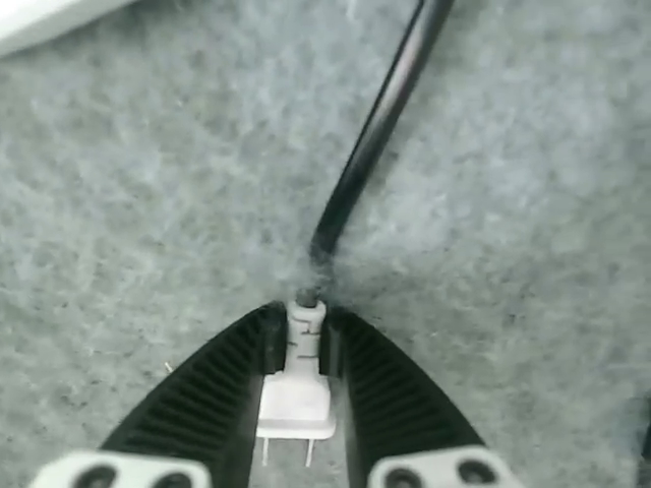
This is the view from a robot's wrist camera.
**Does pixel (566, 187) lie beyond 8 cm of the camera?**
yes

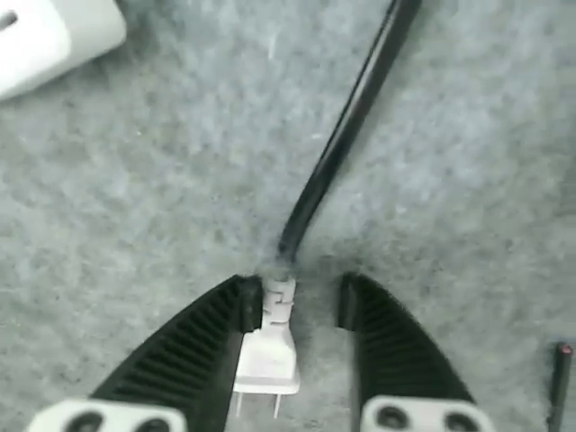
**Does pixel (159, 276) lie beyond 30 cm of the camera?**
no

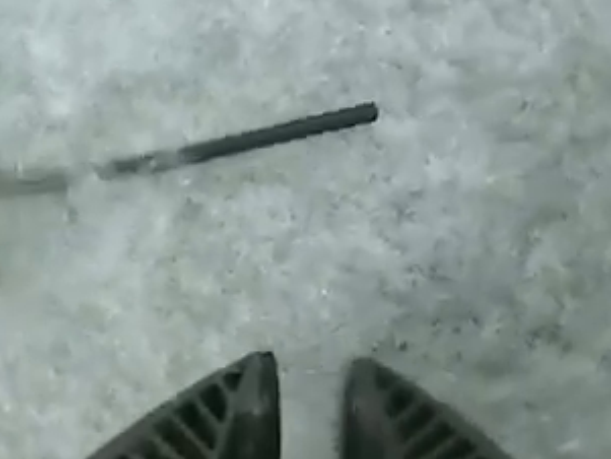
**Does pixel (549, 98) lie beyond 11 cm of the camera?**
yes

